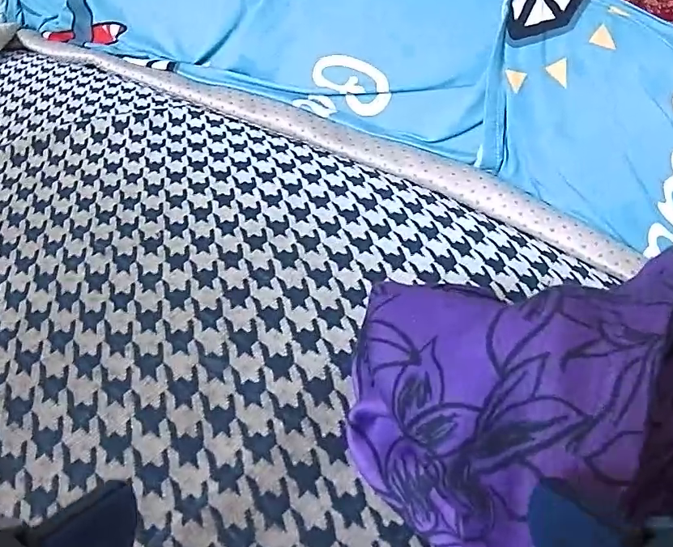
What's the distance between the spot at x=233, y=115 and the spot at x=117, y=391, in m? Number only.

0.31

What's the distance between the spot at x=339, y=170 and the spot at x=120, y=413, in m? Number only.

0.26

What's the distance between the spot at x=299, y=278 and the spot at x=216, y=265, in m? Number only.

0.05

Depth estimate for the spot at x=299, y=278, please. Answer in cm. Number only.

35

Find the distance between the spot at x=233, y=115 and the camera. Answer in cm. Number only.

51

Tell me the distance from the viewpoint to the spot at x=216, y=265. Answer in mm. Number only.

349

